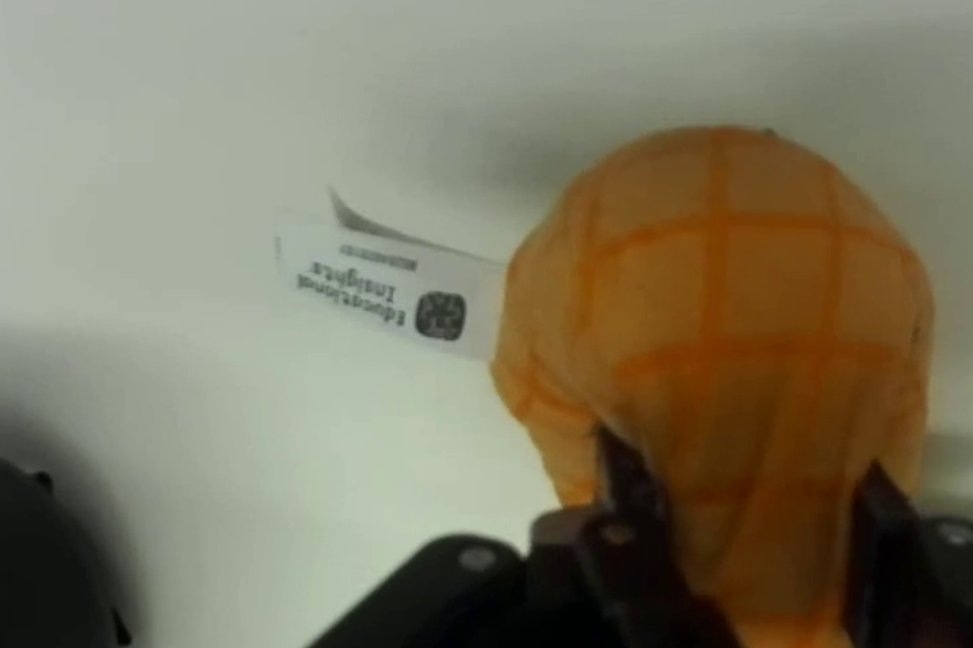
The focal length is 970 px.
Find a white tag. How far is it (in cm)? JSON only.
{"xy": [397, 282], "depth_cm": 25.2}
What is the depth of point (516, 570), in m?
0.120
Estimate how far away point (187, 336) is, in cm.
27.9
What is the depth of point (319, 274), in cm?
26.0
